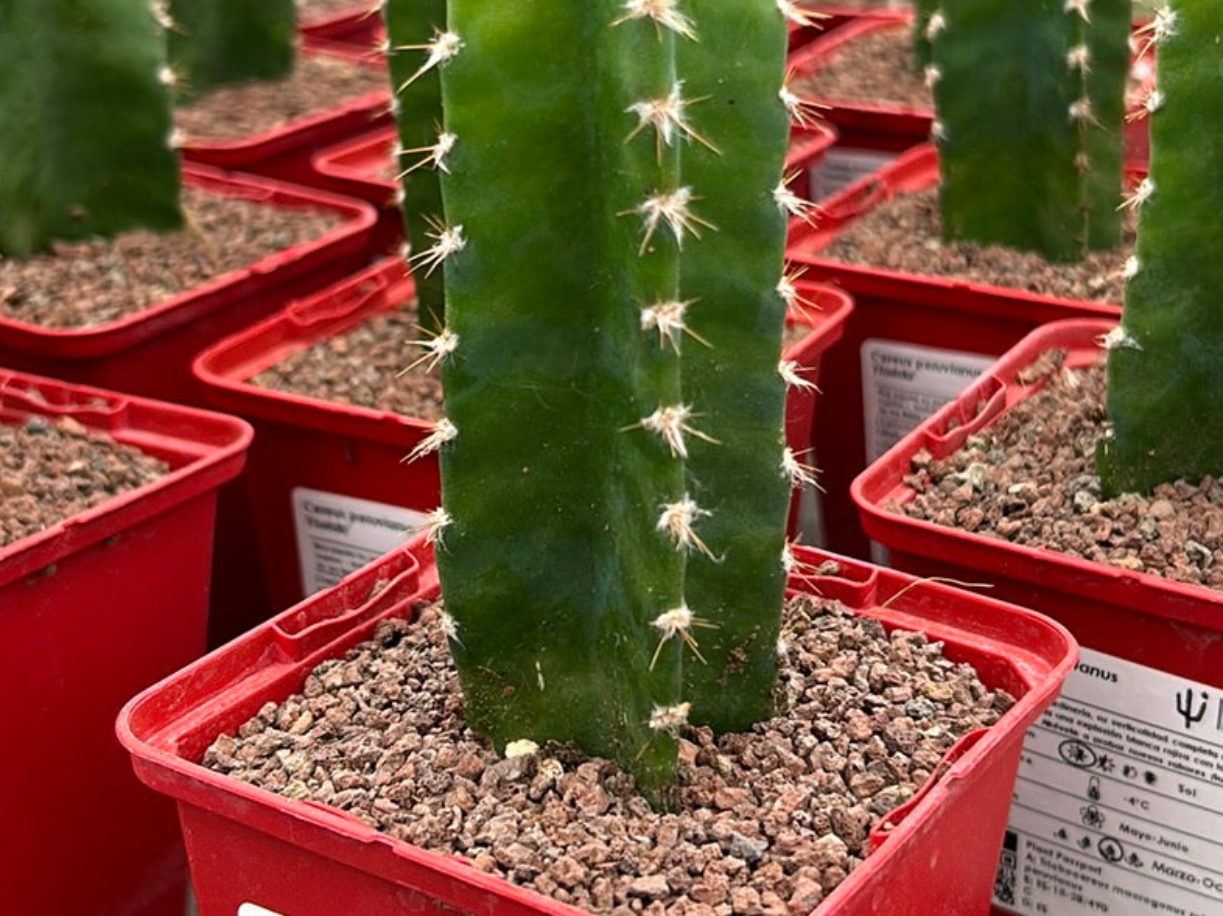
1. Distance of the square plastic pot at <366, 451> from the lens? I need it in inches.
20.0 in
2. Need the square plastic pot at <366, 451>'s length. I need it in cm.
10.5 cm
